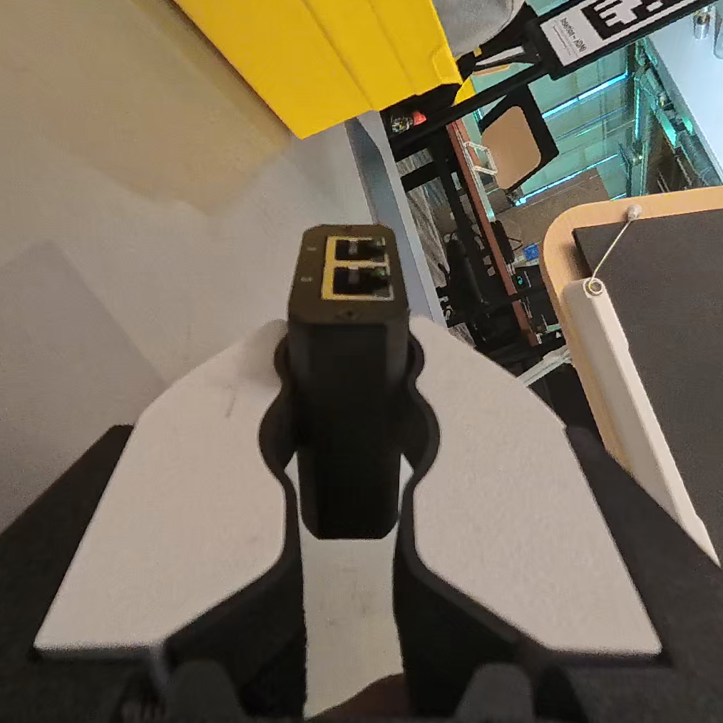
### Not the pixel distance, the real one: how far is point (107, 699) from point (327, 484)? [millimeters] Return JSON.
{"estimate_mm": 60}

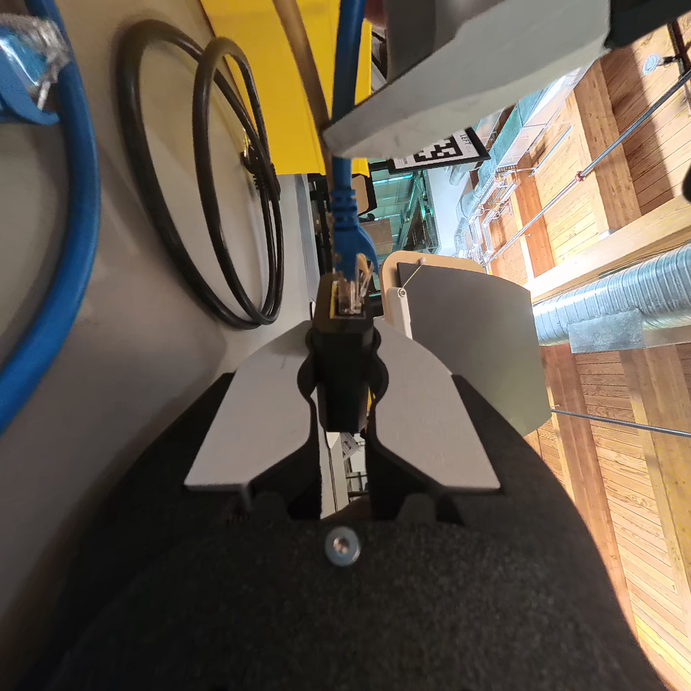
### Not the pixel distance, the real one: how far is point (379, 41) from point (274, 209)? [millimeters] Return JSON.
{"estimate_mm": 520}

